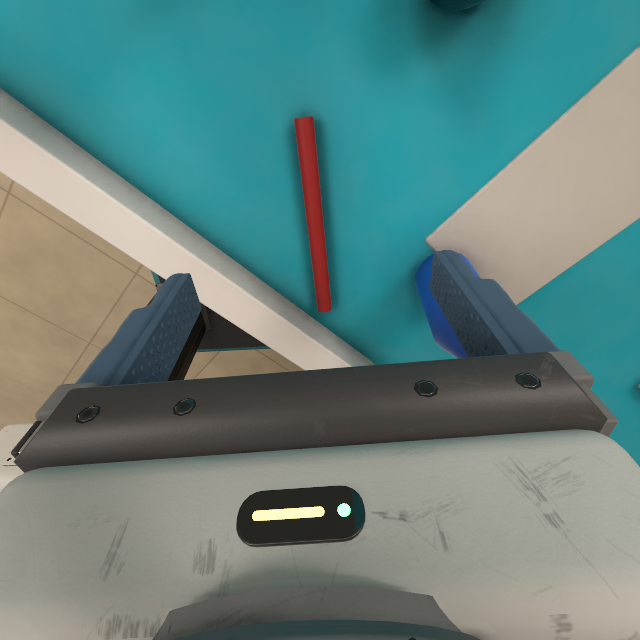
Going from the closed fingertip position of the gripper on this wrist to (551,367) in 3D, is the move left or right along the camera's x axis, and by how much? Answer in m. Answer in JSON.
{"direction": "right", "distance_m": 0.052}

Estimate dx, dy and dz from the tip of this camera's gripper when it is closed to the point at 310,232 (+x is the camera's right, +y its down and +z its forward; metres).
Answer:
(-0.003, -0.043, 0.082)

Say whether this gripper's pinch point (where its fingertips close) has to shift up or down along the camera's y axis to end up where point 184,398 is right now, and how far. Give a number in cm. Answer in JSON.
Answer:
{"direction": "down", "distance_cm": 3.5}

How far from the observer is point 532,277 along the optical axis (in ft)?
0.906

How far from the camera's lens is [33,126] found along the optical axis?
0.202 metres

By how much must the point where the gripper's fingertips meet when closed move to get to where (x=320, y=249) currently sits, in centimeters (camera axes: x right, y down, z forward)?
(0.4, -3.3, 8.8)

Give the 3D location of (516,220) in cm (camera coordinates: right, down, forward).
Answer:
(14.2, -7.2, 25.0)

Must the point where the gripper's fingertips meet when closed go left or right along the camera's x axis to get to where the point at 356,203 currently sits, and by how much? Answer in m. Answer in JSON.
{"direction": "right", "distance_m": 0.029}

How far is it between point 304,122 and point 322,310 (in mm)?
133

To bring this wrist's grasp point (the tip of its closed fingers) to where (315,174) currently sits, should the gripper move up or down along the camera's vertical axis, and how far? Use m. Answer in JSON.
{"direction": "up", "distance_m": 0.075}

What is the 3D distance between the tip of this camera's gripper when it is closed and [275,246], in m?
0.109

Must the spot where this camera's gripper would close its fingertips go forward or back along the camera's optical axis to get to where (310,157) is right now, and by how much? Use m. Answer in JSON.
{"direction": "forward", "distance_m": 0.053}

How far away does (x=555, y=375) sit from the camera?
7.1cm

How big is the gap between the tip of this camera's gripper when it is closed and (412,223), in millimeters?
126

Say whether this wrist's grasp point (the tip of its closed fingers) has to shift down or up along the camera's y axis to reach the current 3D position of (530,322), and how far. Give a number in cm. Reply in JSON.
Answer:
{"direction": "down", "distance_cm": 1.9}

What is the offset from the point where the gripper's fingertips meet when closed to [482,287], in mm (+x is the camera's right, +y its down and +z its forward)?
(62, 7, -38)

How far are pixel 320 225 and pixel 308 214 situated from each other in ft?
0.037

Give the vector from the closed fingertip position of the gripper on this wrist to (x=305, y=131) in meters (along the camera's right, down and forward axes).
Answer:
(-0.005, -0.095, 0.045)

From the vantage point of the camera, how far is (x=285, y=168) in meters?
0.230
